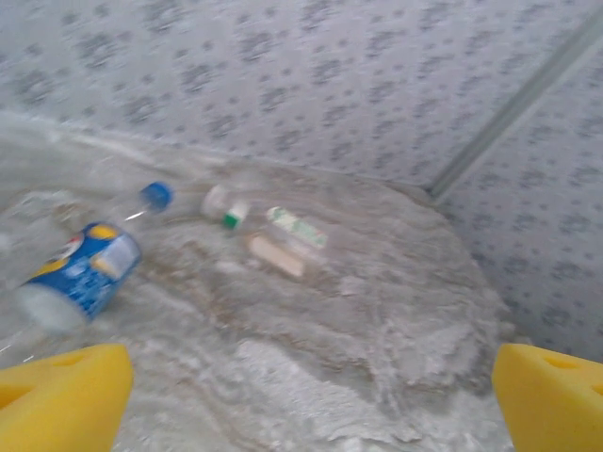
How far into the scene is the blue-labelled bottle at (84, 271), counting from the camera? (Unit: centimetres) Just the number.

28.8

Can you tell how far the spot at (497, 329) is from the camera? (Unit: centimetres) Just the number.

61.6

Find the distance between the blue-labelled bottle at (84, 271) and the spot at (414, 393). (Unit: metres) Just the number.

0.379

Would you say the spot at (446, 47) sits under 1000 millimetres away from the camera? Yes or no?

Yes

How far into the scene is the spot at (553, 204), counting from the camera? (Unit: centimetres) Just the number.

68.9

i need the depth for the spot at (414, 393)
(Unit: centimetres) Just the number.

44.3

